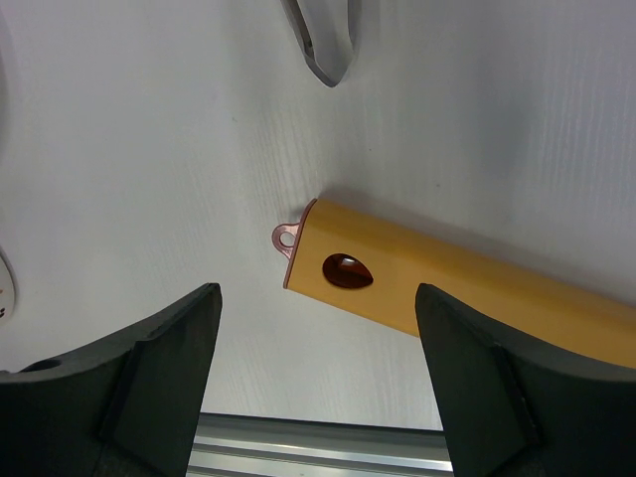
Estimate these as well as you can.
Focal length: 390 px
Seen from the camera, the spot at pixel column 460, row 448 lies at a depth of 0.105 m.
Judging by eye, the spot at pixel column 425, row 39 is 0.175 m from the camera.
Measured from the camera, the spot at pixel column 364, row 245 is 0.193 m away.
The distance from the camera to the spot at pixel column 343, row 371 is 0.261 m.
